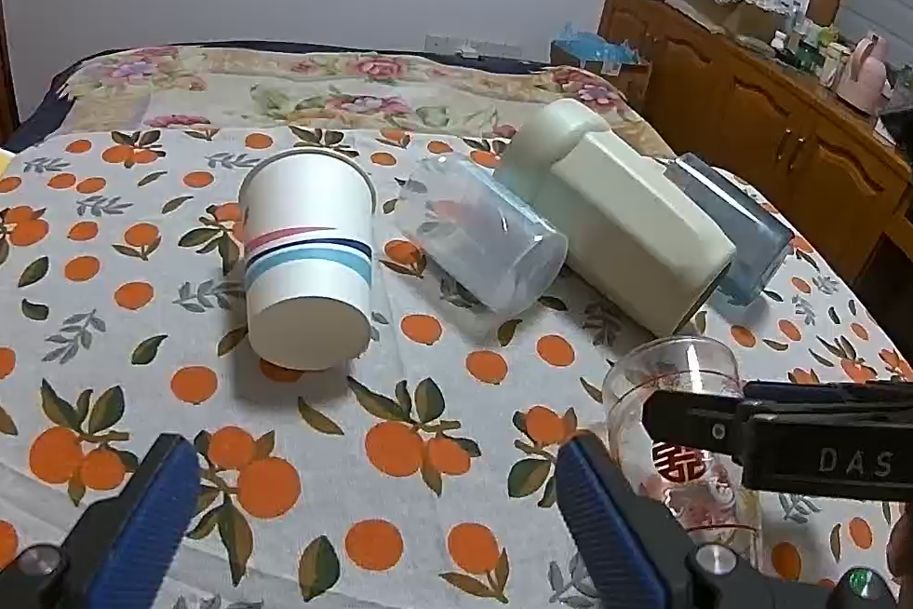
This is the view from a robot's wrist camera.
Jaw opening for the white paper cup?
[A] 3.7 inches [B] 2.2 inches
B

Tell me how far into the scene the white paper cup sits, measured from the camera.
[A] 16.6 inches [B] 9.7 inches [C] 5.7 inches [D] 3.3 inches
B

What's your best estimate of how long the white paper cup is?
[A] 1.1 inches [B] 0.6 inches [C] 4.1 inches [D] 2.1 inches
C

